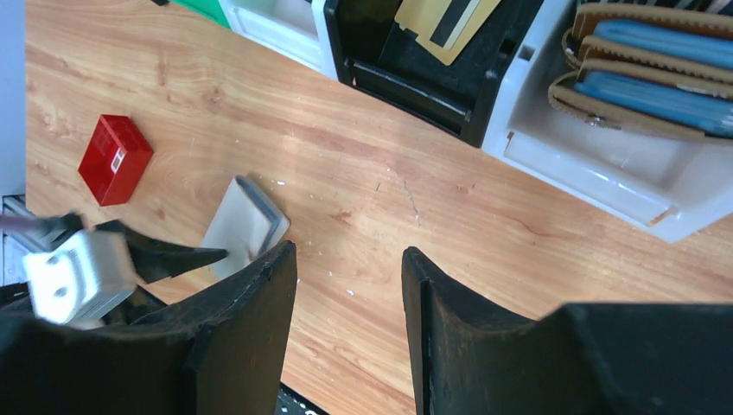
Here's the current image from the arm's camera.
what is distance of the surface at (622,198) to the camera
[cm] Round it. 21 cm from the camera.
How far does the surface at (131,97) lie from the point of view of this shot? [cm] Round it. The camera is 46 cm from the surface at (131,97).
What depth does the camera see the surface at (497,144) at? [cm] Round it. Roughly 23 cm from the viewpoint.
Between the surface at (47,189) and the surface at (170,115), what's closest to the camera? It looks like the surface at (170,115) is nearer.
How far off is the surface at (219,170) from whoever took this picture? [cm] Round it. Looks like 40 cm.
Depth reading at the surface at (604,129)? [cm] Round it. Approximately 24 cm.
